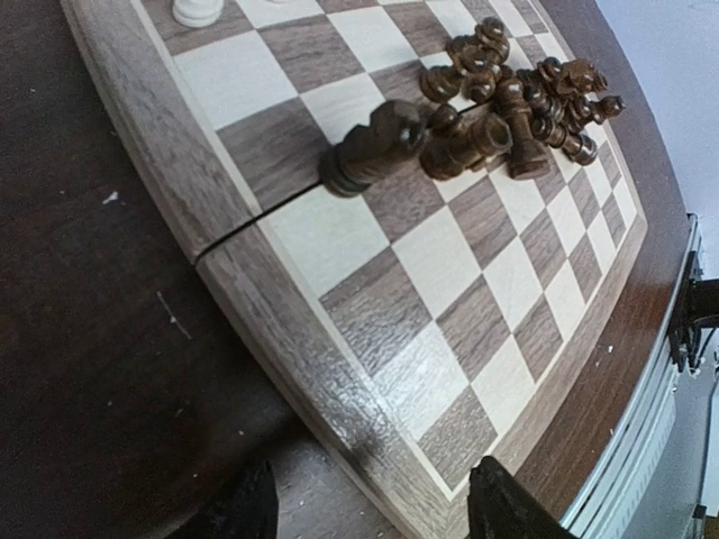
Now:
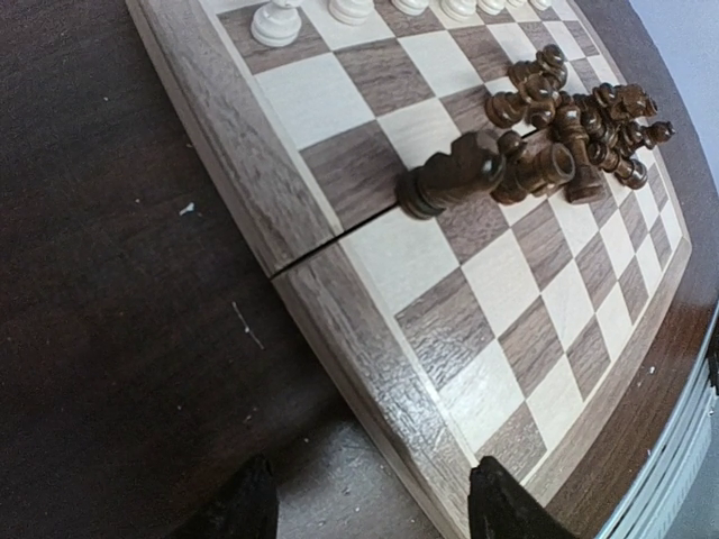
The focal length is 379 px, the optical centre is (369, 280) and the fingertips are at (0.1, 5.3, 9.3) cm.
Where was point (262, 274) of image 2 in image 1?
[186, 262]
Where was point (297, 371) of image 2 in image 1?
[226, 360]
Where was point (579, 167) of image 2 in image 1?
[520, 141]
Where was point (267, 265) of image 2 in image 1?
[188, 251]
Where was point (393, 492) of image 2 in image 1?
[338, 484]
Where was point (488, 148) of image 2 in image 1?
[407, 116]
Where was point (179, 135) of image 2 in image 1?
[103, 123]
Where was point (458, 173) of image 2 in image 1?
[376, 144]
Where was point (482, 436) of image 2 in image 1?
[424, 423]
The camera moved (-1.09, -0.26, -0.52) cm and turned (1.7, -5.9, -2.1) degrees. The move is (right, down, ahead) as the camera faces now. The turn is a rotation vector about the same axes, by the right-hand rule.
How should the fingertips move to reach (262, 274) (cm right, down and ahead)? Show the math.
In image 1: (186, 262)
Lens distortion: too large to triangulate
Estimated depth ≈ 12.3 cm
Right of the camera = (x - centre x) × depth / focal length = (262 - 369) × 12.3 / 379 = -3.5 cm
Down from the camera = (y - centre y) × depth / focal length = (274 - 280) × 12.3 / 379 = -0.2 cm
From the fingertips = (right, down, depth) - fingertips = (-3.5, -0.2, 12.3) - (0.1, 5.3, 9.3) = (-3.6, -5.5, 3.0) cm
Between the fingers? no
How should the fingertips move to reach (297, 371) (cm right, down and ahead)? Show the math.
In image 1: (226, 360)
Lens distortion: too large to triangulate
Estimated depth ≈ 12.5 cm
Right of the camera ≈ -2.5 cm
Down from the camera ≈ 3.1 cm
From the fingertips = (right, down, depth) - fingertips = (-2.5, 3.1, 12.5) - (0.1, 5.3, 9.3) = (-2.6, -2.2, 3.2) cm
Between the fingers? no
